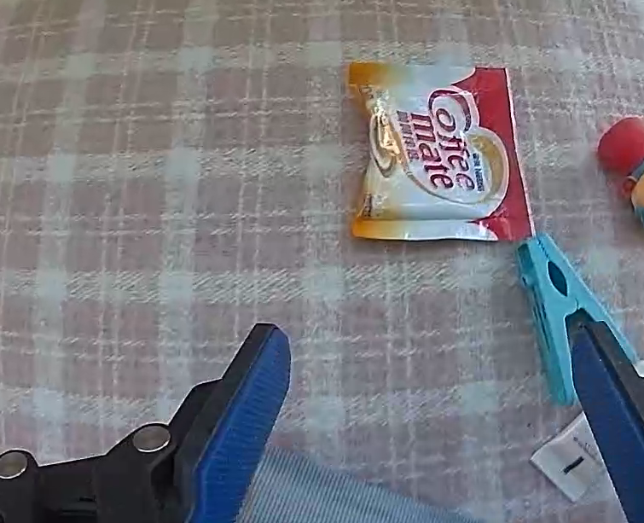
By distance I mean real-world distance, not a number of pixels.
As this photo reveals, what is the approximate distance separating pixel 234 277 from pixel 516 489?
0.335 feet

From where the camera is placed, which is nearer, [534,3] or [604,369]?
[604,369]

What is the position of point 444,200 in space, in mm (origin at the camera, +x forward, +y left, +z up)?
(151, -36, 18)

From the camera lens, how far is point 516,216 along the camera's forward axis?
151 mm

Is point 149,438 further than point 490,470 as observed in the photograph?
No

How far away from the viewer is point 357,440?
0.14 metres

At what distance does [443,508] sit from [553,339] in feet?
0.19

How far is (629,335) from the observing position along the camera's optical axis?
14.5 cm

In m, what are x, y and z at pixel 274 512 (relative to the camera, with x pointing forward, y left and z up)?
(0.132, 0.016, -0.069)

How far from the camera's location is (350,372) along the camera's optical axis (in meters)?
0.14

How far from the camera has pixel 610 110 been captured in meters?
0.16

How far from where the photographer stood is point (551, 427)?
0.14 metres

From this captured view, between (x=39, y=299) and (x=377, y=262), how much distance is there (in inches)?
4.16

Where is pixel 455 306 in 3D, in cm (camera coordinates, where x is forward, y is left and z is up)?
(14.7, -3.8, -1.3)

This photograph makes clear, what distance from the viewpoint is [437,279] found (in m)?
0.15

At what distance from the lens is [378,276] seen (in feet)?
0.49

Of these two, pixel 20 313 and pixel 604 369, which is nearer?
pixel 604 369

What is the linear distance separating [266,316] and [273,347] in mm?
34

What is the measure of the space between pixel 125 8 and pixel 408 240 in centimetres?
12.9

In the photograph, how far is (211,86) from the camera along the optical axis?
0.16 m

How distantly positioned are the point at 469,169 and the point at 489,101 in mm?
26
